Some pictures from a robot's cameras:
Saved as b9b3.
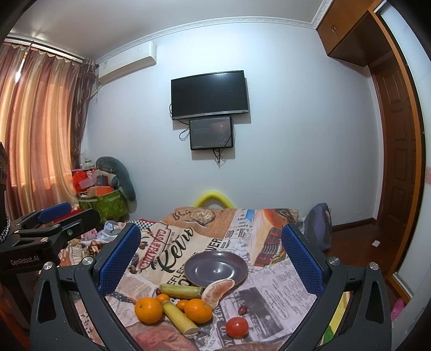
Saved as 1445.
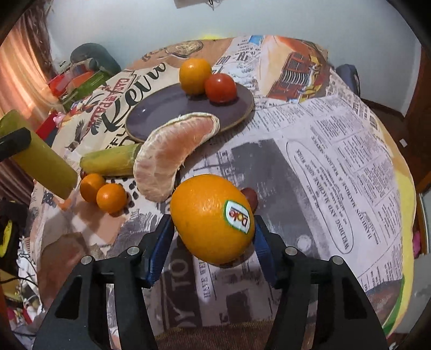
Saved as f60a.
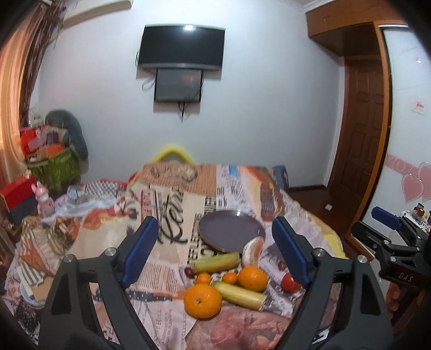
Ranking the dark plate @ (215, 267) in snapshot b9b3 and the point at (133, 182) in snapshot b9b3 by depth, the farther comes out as the point at (133, 182) in snapshot b9b3.
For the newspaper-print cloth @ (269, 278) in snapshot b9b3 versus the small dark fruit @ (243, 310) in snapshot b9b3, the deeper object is the newspaper-print cloth.
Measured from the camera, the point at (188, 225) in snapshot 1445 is 0.1 metres away.
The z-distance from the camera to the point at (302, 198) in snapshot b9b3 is 1.5 metres.
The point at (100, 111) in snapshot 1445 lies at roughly 0.3 metres from the camera.
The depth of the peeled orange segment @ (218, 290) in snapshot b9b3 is 0.3 metres.
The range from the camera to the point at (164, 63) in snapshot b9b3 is 1.5 metres.
